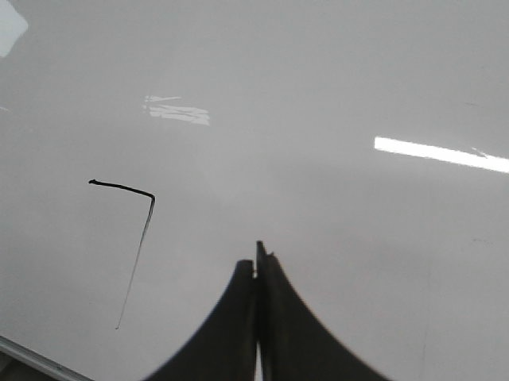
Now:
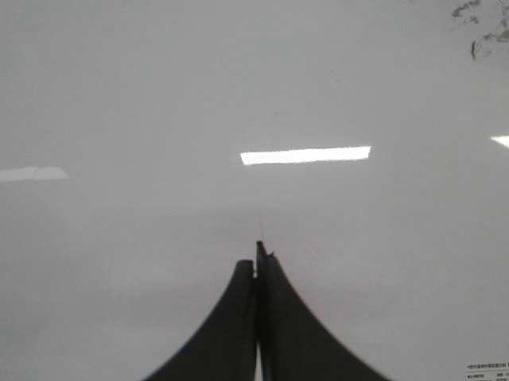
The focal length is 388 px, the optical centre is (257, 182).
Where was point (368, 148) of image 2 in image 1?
out of view
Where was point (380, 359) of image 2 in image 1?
out of view
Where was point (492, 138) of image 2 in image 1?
out of view
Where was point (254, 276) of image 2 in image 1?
on the gripper
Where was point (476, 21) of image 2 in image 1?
out of view
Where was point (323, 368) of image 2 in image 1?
on the gripper
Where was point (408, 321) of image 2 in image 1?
out of view
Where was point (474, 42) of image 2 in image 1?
out of view
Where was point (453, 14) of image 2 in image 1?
out of view
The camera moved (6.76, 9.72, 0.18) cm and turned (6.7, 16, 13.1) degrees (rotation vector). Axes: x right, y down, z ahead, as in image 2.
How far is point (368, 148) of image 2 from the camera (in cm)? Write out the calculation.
Same point in image 1: out of view, so can't triangulate
Depth ≈ 29.4 cm
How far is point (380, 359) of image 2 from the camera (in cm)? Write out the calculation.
Same point in image 1: out of view, so can't triangulate
Depth ≈ 28.2 cm
